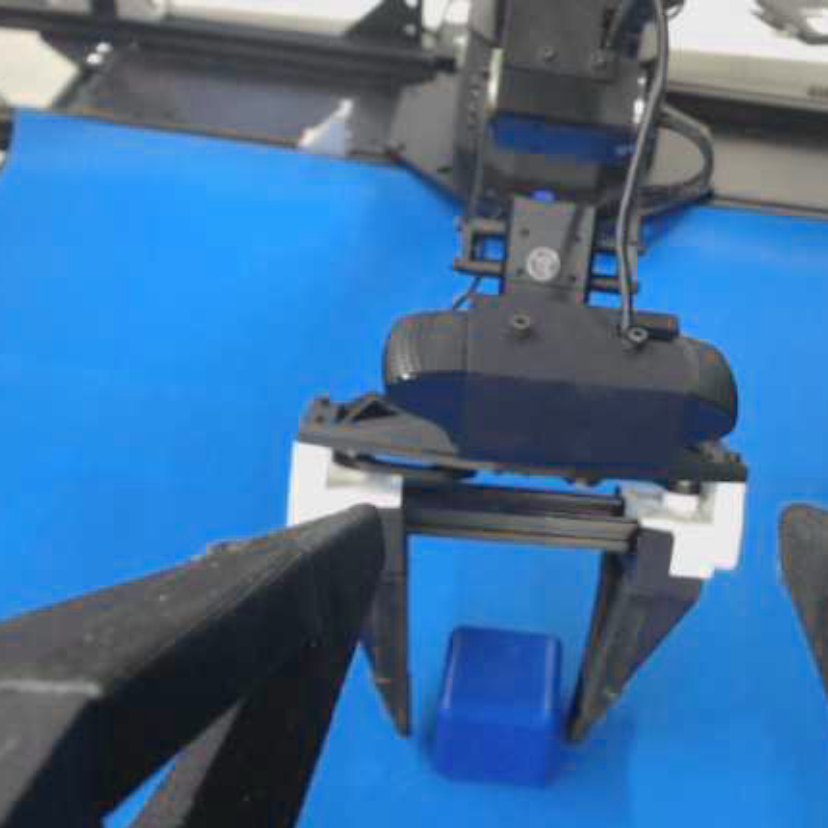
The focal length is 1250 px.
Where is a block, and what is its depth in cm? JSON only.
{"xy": [497, 705], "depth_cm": 42.0}
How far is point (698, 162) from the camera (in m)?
0.78
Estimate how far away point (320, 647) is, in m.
0.14
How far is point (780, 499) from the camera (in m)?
0.58
